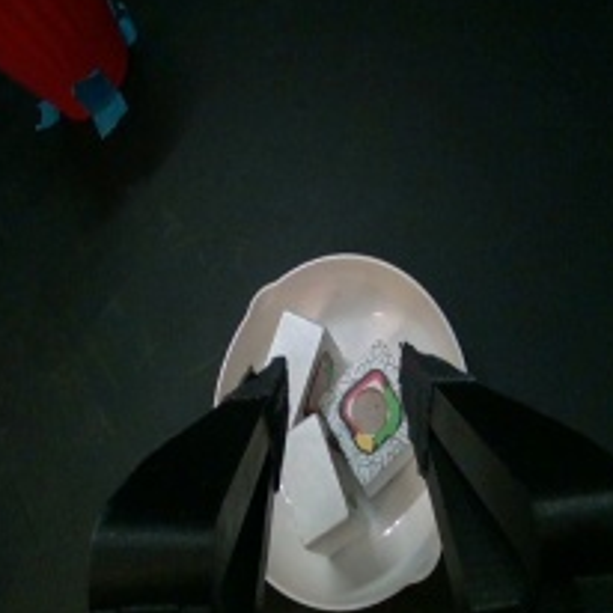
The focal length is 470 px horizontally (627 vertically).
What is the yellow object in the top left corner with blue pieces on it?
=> It's red, not yellow.
distance from camera to the spot at pixel [519, 254]?
=> Around 22.7cm.
I'd like to know the distance between the spot at pixel [242, 319] and the white dish at [352, 584].
=> Around 11.7cm.
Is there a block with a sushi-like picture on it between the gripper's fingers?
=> Yes, a block with a sushi-like picture is between the fingers.
If you measured from the camera, how much farther would the spot at pixel [114, 218] be than the white dish at [352, 584]?
=> Around 11.4cm.
How far is the spot at pixel [218, 188] from where the picture was taken?
=> Around 29.2cm.
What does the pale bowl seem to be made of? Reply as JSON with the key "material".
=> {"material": "plastic"}
